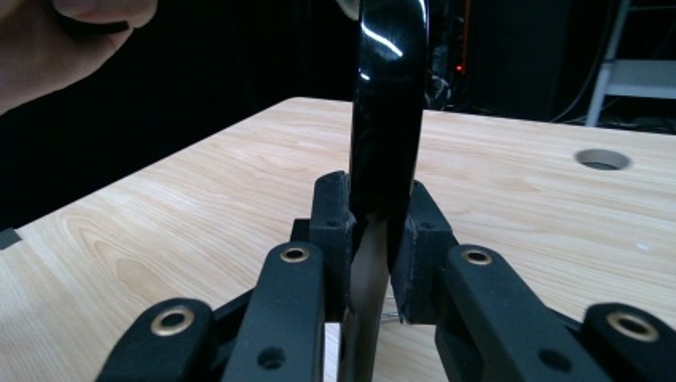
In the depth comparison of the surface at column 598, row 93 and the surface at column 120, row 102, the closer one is the surface at column 120, row 102.
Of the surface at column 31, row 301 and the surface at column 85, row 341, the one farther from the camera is the surface at column 31, row 301.
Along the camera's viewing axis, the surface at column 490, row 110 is one hundred seventy-nine centimetres out.
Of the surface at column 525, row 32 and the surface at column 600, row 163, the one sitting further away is the surface at column 525, row 32.
